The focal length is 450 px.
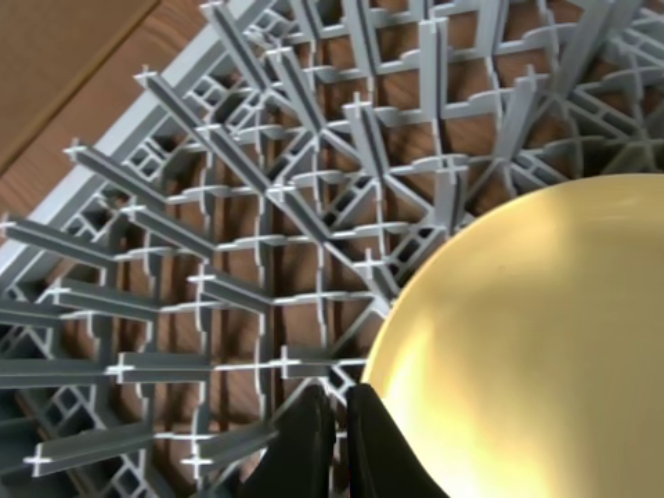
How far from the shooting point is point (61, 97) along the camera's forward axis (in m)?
0.364

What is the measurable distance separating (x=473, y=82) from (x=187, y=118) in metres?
0.180

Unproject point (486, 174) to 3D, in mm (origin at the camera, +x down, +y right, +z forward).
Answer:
(-43, 89, 260)

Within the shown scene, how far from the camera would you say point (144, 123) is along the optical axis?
31.5 cm

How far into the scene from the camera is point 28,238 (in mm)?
243

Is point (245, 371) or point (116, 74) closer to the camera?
point (245, 371)

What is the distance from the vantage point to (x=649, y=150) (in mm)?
244

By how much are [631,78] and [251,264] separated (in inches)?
9.80

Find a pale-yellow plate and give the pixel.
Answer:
(589,347)

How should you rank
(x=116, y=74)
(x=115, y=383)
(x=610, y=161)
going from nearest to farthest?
(x=610, y=161), (x=115, y=383), (x=116, y=74)

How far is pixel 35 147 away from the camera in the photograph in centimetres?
36.0

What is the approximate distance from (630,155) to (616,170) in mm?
12

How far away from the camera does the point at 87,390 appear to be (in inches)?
11.38

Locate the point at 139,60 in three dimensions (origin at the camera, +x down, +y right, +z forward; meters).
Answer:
(-0.152, -0.156, 0.359)

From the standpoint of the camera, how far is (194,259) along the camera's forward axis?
0.300 m

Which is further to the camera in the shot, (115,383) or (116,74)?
(116,74)

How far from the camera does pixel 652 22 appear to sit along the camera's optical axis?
261 mm

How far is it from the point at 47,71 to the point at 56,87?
1.6 cm

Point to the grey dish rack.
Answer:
(162, 249)
